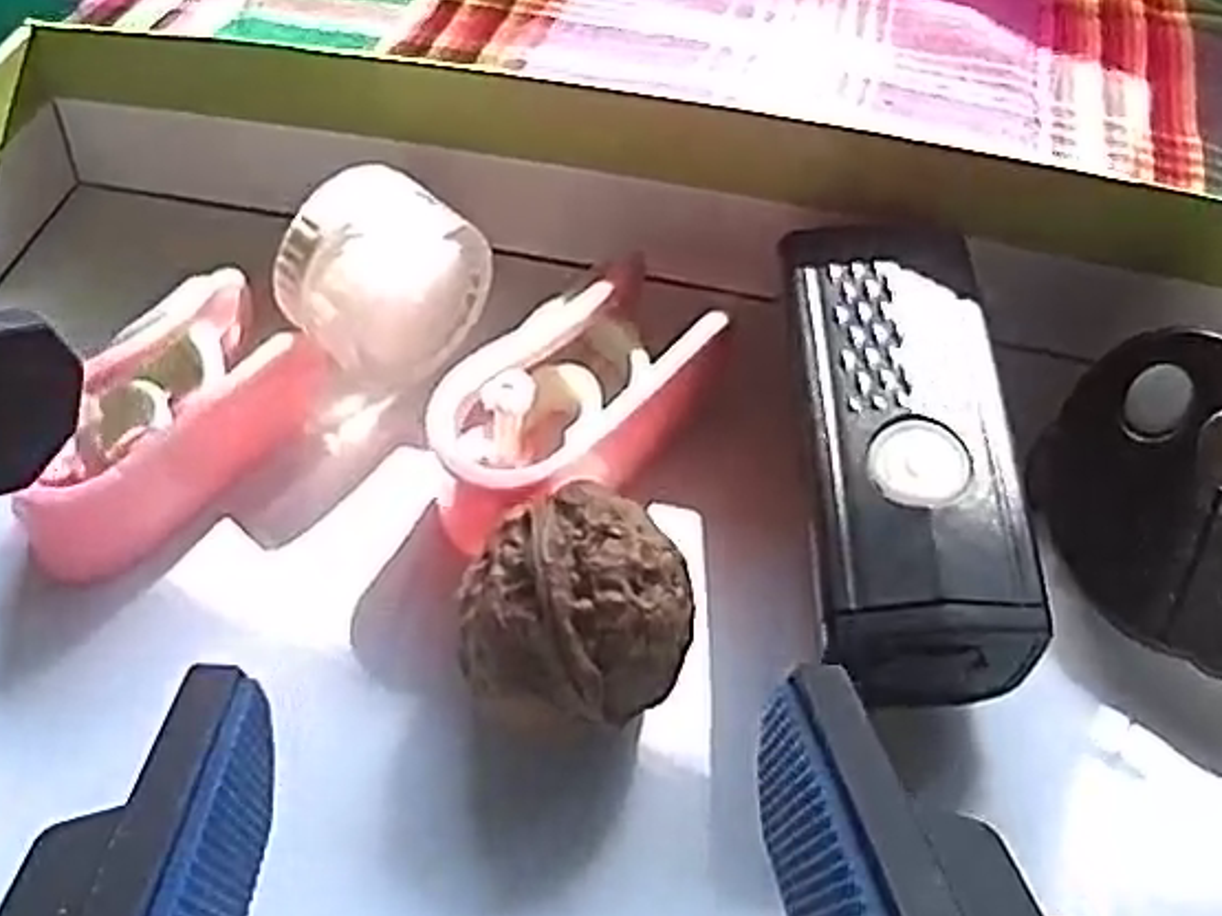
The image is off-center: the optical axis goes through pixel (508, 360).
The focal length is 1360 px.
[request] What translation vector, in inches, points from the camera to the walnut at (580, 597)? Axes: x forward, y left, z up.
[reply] (5.8, -0.3, -1.0)
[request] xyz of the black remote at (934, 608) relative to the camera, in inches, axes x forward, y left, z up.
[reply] (5.7, -1.9, -1.1)
